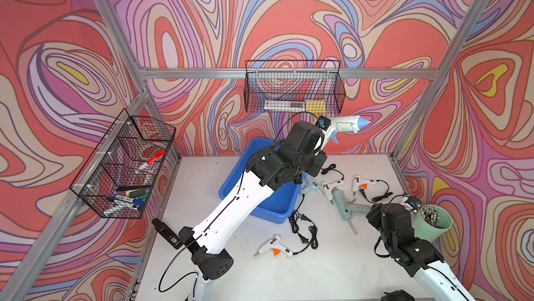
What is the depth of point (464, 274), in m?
0.827
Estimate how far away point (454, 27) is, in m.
0.806
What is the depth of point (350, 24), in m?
0.814
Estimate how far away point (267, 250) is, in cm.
89.0
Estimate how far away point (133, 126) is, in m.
0.838
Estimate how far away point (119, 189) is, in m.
0.753
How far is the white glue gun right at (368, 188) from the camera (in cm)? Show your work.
Edge pixels: (351, 183), (385, 192)
Actual size ≈ 16.1 cm
Apparent size = √((385 - 351)² + (192 - 183)²) = 35 px
Focal length ≈ 230 px
Distance = focal length × actual size / apparent size = 230 × 16.1 / 35 = 105.8 cm
